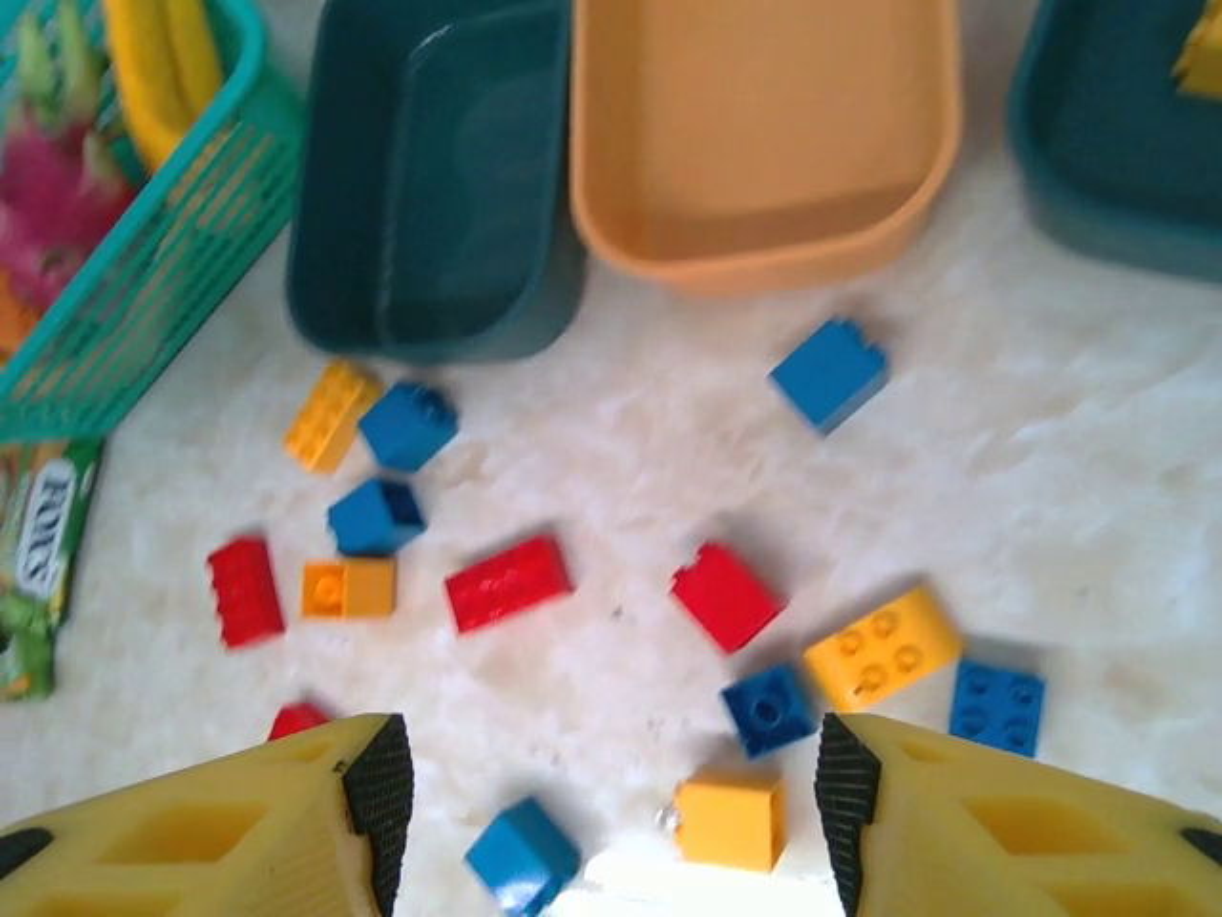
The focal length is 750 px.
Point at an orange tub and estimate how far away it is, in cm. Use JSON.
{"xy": [766, 144], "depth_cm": 37.8}
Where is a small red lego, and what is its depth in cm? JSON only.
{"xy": [722, 593], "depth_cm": 32.7}
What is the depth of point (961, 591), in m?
0.319
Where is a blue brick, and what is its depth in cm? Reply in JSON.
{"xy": [833, 373], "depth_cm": 32.2}
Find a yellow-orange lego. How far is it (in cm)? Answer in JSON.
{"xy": [905, 639], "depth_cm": 30.7}
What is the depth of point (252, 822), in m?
0.068
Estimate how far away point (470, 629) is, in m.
0.388
